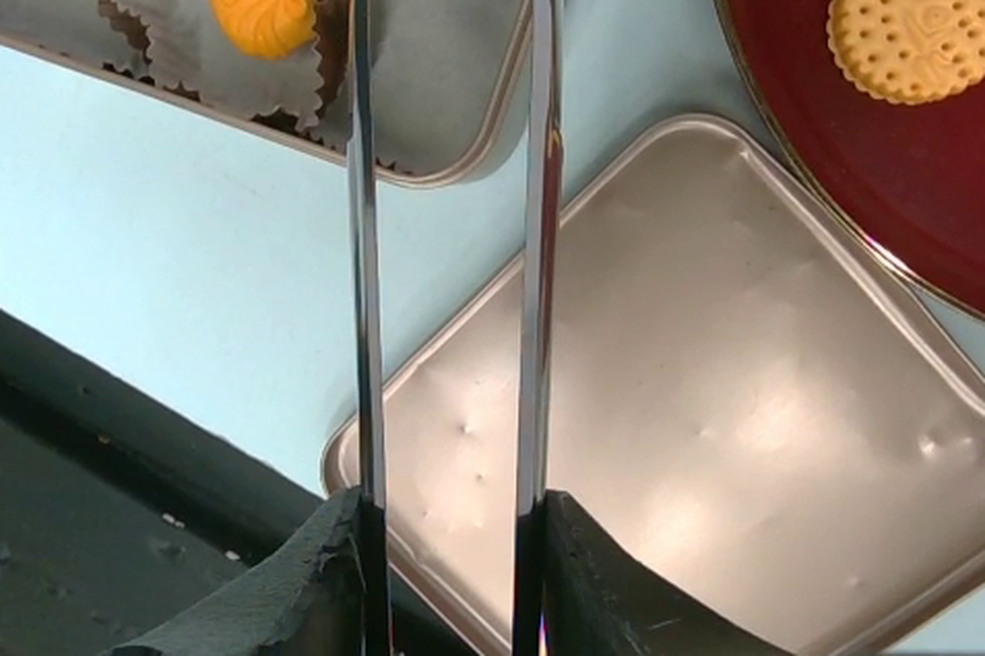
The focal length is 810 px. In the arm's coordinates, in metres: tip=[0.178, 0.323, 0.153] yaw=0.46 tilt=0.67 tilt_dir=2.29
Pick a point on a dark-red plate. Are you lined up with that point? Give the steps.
Dark-red plate: at (981, 188)
Going straight down, the gripper lands at: (537, 373)
Offset right in the image ≈ 0.129 m
Offset up in the image ≈ 0.059 m
Image right, in the arm's axes = (cos(yaw), sin(yaw)) = (cos(0.46), sin(0.46)) = (0.896, 0.444)
Image up, in the arm's axes = (-sin(yaw), cos(yaw)) = (-0.444, 0.896)
Move = offset right · image right + offset up · image up = 0.129 · (0.896, 0.444) + 0.059 · (-0.444, 0.896) = (0.089, 0.110) m
New position = tip + move = (0.178, 0.323) + (0.089, 0.110) = (0.267, 0.433) m
Distance to move = √(0.089² + 0.110²) = 0.141 m
Lined up (within 0.02 m)? 0.141 ≥ 0.02, so no
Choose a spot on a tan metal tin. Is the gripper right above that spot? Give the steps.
Tan metal tin: at (775, 430)
Going straight down, the gripper lands at: (537, 373)
Offset right in the image ≈ 0.079 m
Offset up in the image ≈ -0.018 m
Image right, in the arm's axes = (cos(yaw), sin(yaw)) = (cos(0.46), sin(0.46)) = (0.896, 0.444)
Image up, in the arm's axes = (-sin(yaw), cos(yaw)) = (-0.444, 0.896)
Move = offset right · image right + offset up · image up = 0.079 · (0.896, 0.444) + (-0.018) · (-0.444, 0.896) = (0.079, 0.019) m
New position = tip + move = (0.178, 0.323) + (0.079, 0.019) = (0.257, 0.342) m
Distance to move = √(0.079² + 0.019²) = 0.081 m
Lined up (within 0.02 m)? 0.081 ≥ 0.02, so no
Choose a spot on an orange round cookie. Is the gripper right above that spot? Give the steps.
Orange round cookie: at (932, 3)
Going straight down, the gripper lands at: (537, 373)
Offset right in the image ≈ 0.106 m
Offset up in the image ≈ 0.107 m
Image right, in the arm's axes = (cos(yaw), sin(yaw)) = (cos(0.46), sin(0.46)) = (0.896, 0.444)
Image up, in the arm's axes = (-sin(yaw), cos(yaw)) = (-0.444, 0.896)
Move = offset right · image right + offset up · image up = 0.106 · (0.896, 0.444) + 0.107 · (-0.444, 0.896) = (0.047, 0.143) m
New position = tip + move = (0.178, 0.323) + (0.047, 0.143) = (0.225, 0.466) m
Distance to move = √(0.047² + 0.143²) = 0.151 m
Lined up (within 0.02 m)? 0.151 ≥ 0.02, so no
